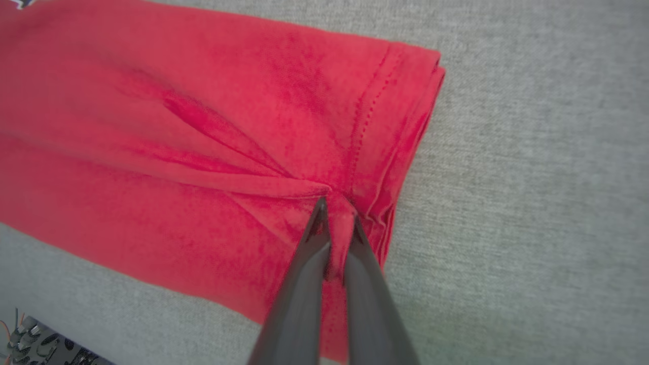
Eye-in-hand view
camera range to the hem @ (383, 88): 0.09 m
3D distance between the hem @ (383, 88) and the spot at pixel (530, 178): 0.06 m
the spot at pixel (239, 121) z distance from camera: 0.10 m
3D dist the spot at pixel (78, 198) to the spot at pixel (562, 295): 0.23 m
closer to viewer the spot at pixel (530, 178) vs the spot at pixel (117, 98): The spot at pixel (530, 178)
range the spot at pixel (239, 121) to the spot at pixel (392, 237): 0.08 m
